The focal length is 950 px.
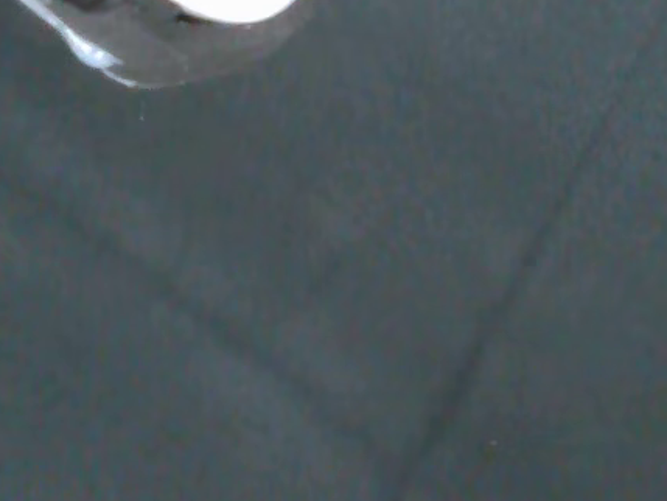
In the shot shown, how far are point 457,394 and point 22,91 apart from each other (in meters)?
0.193

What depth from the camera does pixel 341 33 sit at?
361 mm

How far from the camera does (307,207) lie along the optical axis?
34.9cm

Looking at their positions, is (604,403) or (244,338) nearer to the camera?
(244,338)

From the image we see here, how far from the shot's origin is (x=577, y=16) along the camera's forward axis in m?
0.411

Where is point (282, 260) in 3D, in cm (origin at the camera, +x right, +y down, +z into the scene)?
(-1.9, 0.4, 34.3)

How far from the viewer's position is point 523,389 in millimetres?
383

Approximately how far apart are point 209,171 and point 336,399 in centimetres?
9.5

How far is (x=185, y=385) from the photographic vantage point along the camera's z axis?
1.062ft

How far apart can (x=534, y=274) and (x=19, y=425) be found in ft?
0.677

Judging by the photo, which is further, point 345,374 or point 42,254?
point 345,374

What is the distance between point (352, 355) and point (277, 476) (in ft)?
0.168

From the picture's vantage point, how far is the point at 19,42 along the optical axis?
12.22 inches

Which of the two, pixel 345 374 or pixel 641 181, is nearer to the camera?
pixel 345 374

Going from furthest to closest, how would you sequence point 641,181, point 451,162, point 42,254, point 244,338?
point 641,181, point 451,162, point 244,338, point 42,254

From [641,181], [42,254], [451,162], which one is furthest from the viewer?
[641,181]

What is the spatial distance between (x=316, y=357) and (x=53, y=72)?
134 mm

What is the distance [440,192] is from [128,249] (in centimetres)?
12.6

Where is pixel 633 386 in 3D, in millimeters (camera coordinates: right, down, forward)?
(128, 58, 407)

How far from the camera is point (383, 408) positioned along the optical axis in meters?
0.355

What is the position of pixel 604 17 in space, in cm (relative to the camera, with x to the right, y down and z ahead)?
(11.9, -10.2, 41.7)

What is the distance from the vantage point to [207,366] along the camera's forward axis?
32.8 centimetres

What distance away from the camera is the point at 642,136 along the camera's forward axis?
421 millimetres
